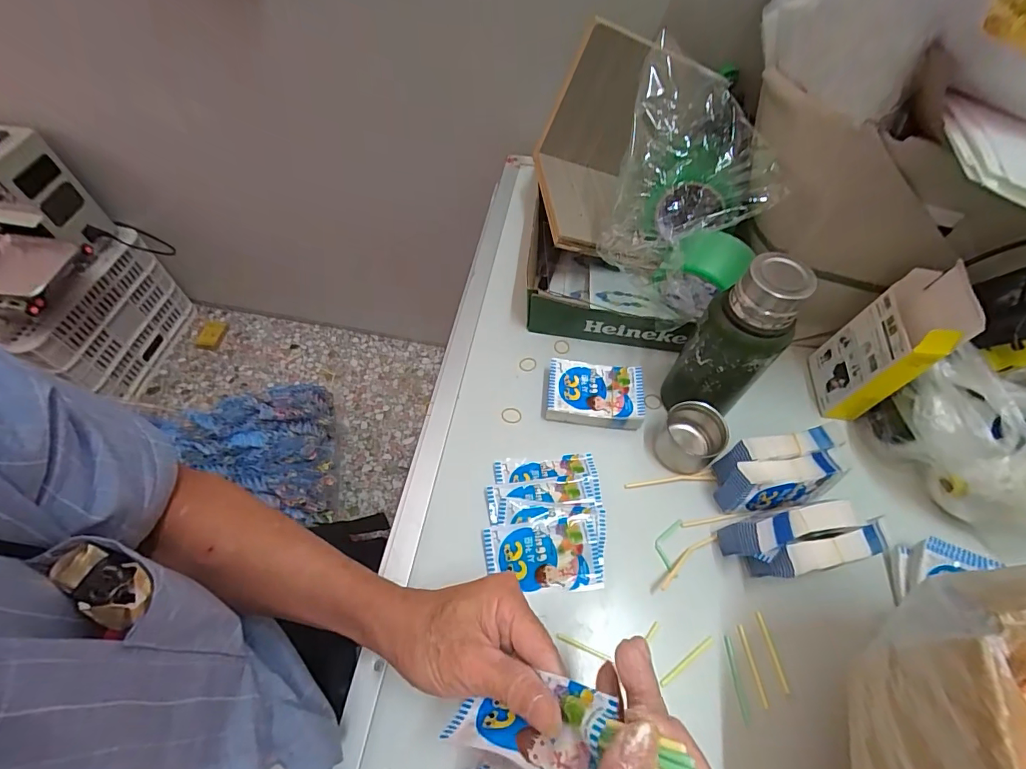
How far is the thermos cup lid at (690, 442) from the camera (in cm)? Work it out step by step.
Endpoints: (653, 439), (728, 439)
Actual size ≈ 7.8 cm
Size in the image = 728 - 653 = 75 px
Focal length ≈ 460 px
Distance = focal length × actual size / size in the image = 460 × 7.8 / 75 = 47.8 cm
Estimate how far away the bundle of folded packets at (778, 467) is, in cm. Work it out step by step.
Endpoints: (711, 469), (846, 441)
Actual size ≈ 13.5 cm
Size in the image = √((846 - 711)² + (469 - 441)²) = 138 px
Distance = focal length × actual size / size in the image = 460 × 13.5 / 138 = 45.0 cm
